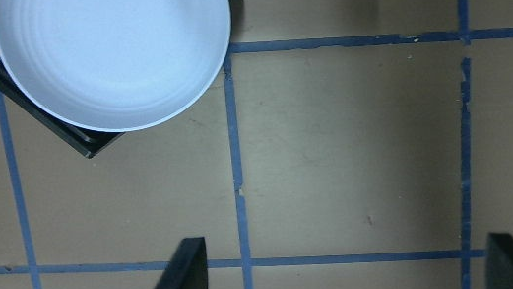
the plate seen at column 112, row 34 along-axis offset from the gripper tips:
29.2 cm
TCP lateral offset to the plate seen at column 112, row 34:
Left by 20.3 cm
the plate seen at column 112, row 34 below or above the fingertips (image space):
Above
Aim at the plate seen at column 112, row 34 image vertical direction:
Up
